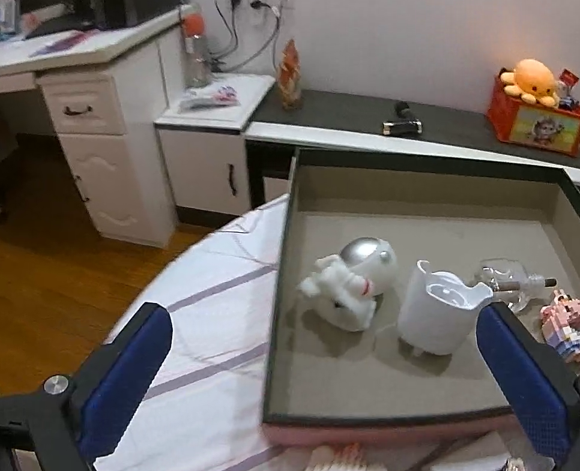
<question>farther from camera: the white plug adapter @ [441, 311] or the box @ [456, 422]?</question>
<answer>white plug adapter</answer>
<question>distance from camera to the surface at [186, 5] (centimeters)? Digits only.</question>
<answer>107.9</answer>
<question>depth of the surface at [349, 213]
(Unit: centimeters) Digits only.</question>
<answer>33.9</answer>
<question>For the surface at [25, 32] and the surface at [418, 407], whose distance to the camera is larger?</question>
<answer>surface at [25, 32]</answer>
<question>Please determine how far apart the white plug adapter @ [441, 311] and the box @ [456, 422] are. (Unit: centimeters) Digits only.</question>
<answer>7.2</answer>
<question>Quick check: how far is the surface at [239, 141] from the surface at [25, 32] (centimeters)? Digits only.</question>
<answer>129.1</answer>
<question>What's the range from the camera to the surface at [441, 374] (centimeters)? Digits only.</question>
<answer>22.4</answer>
